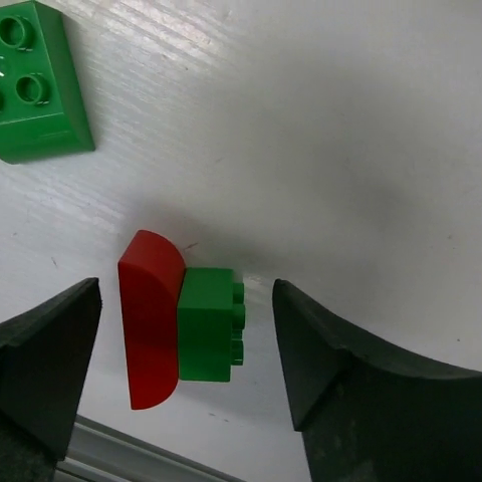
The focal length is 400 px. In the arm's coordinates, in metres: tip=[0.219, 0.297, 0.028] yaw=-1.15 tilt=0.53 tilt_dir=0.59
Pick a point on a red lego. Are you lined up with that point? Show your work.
Red lego: pixel (150, 265)
Spot straight below the gripper: (185, 288)
Gap right in the image ≈ -0.010 m
Gap up in the image ≈ 0.015 m
Image right, in the arm's axes = (cos(yaw), sin(yaw)) = (cos(-1.15), sin(-1.15)) = (0.408, -0.913)
Image up, in the arm's axes = (-sin(yaw), cos(yaw)) = (0.913, 0.408)
Move = gap right × image right + gap up × image up = -0.010 × (0.408, -0.913) + 0.015 × (0.913, 0.408) = (0.010, 0.015) m
Target = tip + move = (0.219, 0.297) + (0.010, 0.015) = (0.229, 0.312) m
Distance to move = √(0.010² + 0.015²) = 0.018 m
Lined up (within 0.02 m)? 0.018 < 0.02, so yes
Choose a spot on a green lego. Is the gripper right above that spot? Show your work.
Green lego: pixel (9, 50)
Spot straight below the gripper: (185, 288)
Gap right in the image ≈ -0.051 m
Gap up in the image ≈ 0.082 m
Image right, in the arm's axes = (cos(yaw), sin(yaw)) = (cos(-1.15), sin(-1.15)) = (0.408, -0.913)
Image up, in the arm's axes = (-sin(yaw), cos(yaw)) = (0.913, 0.408)
Move = gap right × image right + gap up × image up = -0.051 × (0.408, -0.913) + 0.082 × (0.913, 0.408) = (0.054, 0.080) m
Target = tip + move = (0.219, 0.297) + (0.054, 0.080) = (0.273, 0.377) m
Distance to move = √(0.054² + 0.080²) = 0.097 m
Lined up (within 0.02 m)? 0.097 ≥ 0.02, so no
